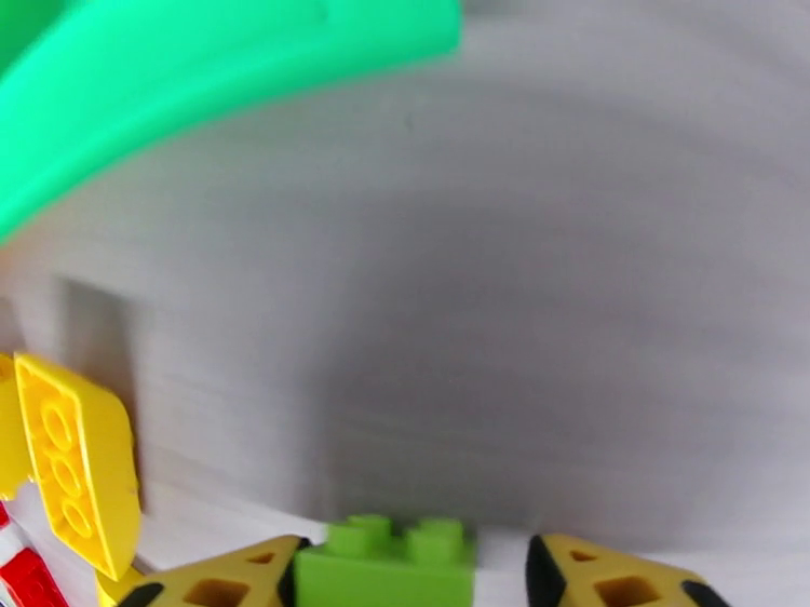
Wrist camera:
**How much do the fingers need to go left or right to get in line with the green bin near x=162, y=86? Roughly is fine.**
Looks like 0.04 m left.

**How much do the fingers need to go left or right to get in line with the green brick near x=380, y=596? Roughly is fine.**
Looks like 0.01 m left.

